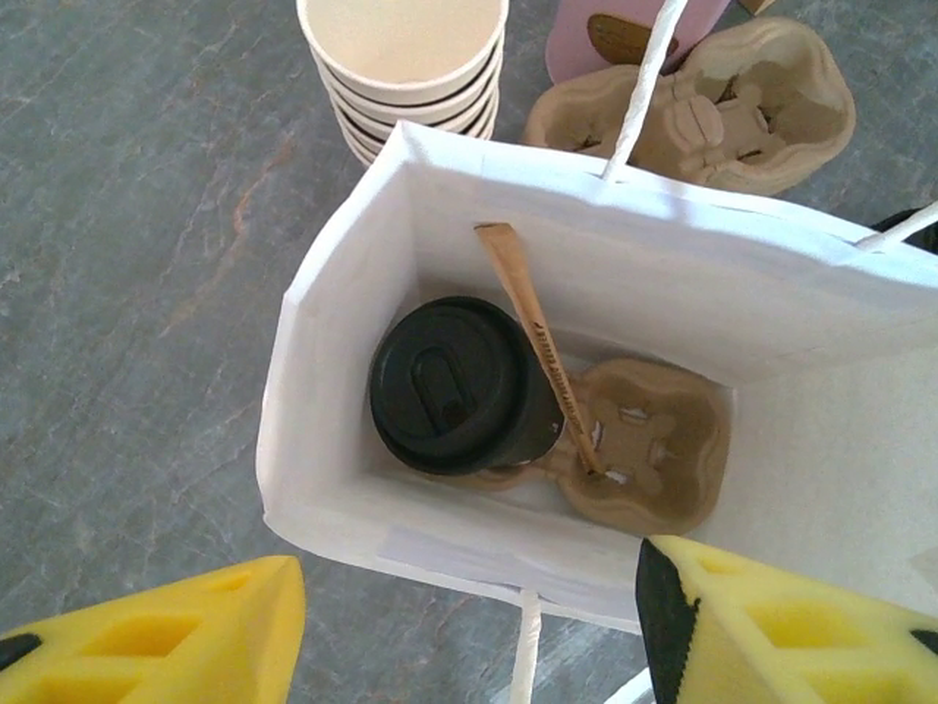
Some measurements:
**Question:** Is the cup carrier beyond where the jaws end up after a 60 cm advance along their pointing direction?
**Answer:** no

